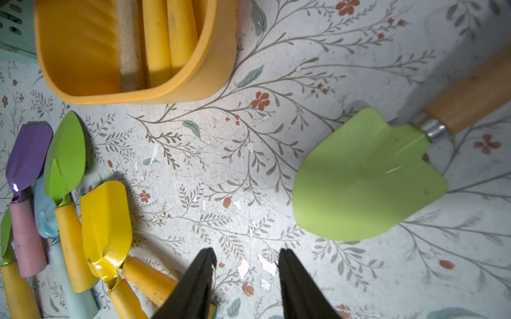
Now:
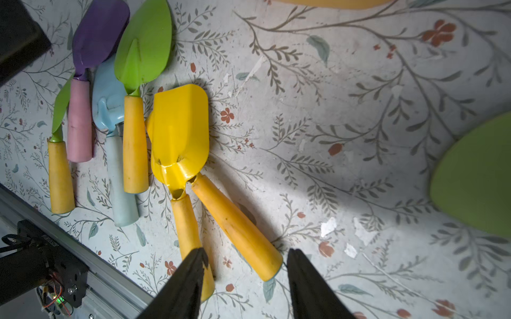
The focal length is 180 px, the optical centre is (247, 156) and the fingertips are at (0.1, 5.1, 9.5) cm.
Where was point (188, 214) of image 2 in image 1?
[126, 299]
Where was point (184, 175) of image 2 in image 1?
[114, 265]
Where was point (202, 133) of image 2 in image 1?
[122, 221]
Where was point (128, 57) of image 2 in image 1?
[51, 175]
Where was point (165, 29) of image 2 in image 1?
[78, 141]
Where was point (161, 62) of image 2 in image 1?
[79, 170]
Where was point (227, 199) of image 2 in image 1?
[157, 272]
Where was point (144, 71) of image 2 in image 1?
[66, 182]
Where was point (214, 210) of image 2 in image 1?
[144, 288]
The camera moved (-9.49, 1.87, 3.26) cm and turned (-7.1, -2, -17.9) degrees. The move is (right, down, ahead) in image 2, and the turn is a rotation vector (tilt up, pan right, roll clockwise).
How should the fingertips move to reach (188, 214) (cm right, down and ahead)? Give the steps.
Match in image 1: (126, 299)
Lens distortion: small
With the camera's turn undone = (126, 299) rotated by (7.1, 2, 17.9) degrees = (112, 226)
Shift in x = 112 - 188 = -76 px
Pixels from centre = 112 - 247 = -135 px
Depth = (focal length * move right - pixels from centre * move ahead) / shift = (180 * (-9.49) - (-135) * 3.26) / (-76) = (-1708.2 - (-440.1)) / (-76) = -1268.1 / (-76) = 16.7 cm
Right of the camera ≈ -5.5 cm
Down from the camera ≈ 5.1 cm
Offset = (right, down, depth) - fingertips = (-5.5, 5.1, 16.7) - (0.1, 5.1, 9.5) = (-5.6, 0.0, 7.2) cm
Between the fingers? no
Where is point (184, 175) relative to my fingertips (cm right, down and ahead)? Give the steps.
Match in image 1: (114, 265)
Lens distortion: small
With the camera's turn undone = (114, 265) rotated by (7.1, 2, 17.9) degrees = (108, 194)
Shift in x = 108 - 184 = -76 px
Pixels from centre = 108 - 247 = -139 px
Depth = (focal length * move right - pixels from centre * move ahead) / shift = (180 * (-9.49) - (-139) * 3.26) / (-76) = (-1708.2 - (-453.14)) / (-76) = -1255.06 / (-76) = 16.5 cm
Right of the camera = (x - centre x) * depth / focal length = (184 - 247) * 16.5 / 180 = -5.8 cm
Down from the camera = (y - centre y) * depth / focal length = (175 - 156) * 16.5 / 180 = 1.7 cm
Offset = (right, down, depth) - fingertips = (-5.8, 1.7, 16.5) - (0.1, 5.1, 9.5) = (-5.9, -3.4, 7.0) cm
Between the fingers? no
